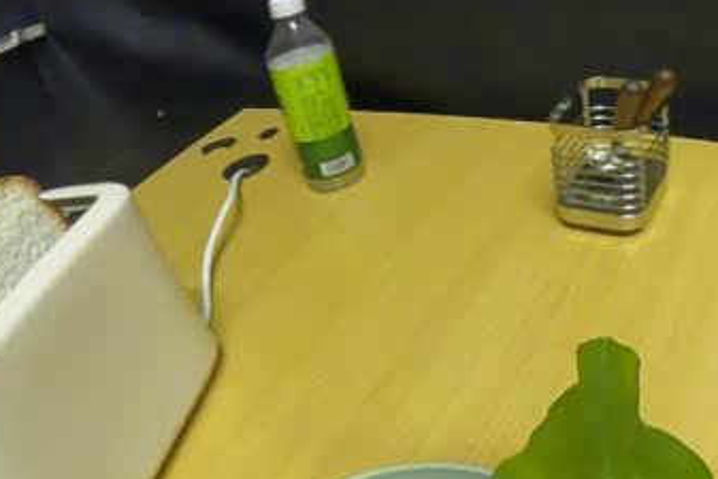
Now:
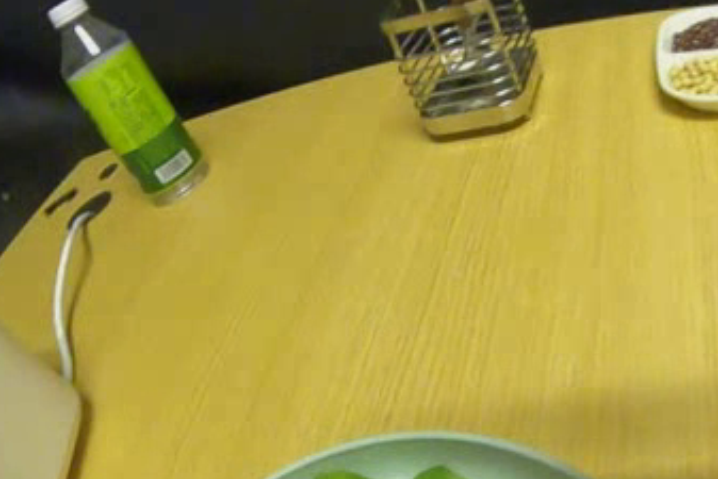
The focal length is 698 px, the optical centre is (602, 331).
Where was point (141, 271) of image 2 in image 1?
[288, 246]
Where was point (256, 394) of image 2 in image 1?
[368, 400]
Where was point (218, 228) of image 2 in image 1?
[363, 232]
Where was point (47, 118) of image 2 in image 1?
[224, 62]
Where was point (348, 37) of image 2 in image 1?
[510, 84]
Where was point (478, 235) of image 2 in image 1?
[576, 325]
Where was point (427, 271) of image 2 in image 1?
[528, 343]
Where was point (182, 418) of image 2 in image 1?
[300, 398]
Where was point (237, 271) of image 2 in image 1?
[373, 287]
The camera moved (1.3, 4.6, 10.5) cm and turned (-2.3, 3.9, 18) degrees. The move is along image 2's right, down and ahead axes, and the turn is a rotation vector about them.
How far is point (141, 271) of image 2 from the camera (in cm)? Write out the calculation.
In image 1: (288, 246)
Lens distortion: too large to triangulate
Estimated depth: about 42.8 cm
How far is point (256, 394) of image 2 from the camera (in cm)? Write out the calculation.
In image 1: (368, 400)
Lens distortion: too large to triangulate
Estimated depth: about 31.2 cm
